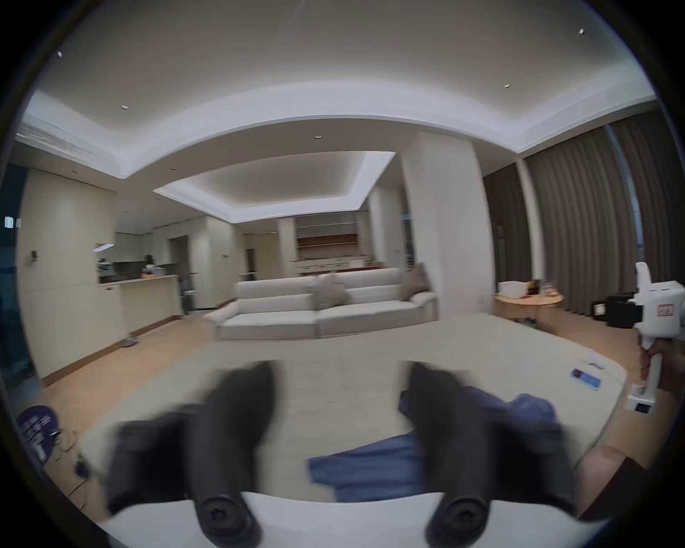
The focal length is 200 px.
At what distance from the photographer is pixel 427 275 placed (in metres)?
2.277

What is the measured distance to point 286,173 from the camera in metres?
3.501

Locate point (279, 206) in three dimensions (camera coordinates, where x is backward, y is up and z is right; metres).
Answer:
(-5.516, 2.006, -1.835)

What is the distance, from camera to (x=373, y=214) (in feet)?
14.596

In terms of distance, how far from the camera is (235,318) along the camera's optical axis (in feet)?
7.378

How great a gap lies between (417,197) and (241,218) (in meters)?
5.243

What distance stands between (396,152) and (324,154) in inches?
46.89

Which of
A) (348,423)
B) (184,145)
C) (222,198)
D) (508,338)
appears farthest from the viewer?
(222,198)

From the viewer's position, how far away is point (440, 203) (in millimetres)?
1932

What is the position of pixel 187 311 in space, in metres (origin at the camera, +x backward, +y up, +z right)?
(-4.101, -0.946, -3.947)

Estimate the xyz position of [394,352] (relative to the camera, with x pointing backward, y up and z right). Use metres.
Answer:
(-0.900, -0.369, 0.245)

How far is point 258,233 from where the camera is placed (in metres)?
6.420

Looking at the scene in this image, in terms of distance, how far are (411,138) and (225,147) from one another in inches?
87.68

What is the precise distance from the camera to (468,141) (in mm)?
1914

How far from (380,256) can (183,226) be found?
16.703 ft

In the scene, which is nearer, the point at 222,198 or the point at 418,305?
the point at 418,305

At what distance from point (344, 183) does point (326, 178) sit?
558mm

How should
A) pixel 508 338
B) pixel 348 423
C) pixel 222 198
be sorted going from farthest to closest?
pixel 222 198 > pixel 508 338 > pixel 348 423

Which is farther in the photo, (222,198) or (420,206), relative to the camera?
(222,198)

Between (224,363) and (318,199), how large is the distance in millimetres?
5246

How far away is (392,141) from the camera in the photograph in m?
2.123

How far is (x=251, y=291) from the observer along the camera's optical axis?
2610mm

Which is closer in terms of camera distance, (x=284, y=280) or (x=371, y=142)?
(x=371, y=142)
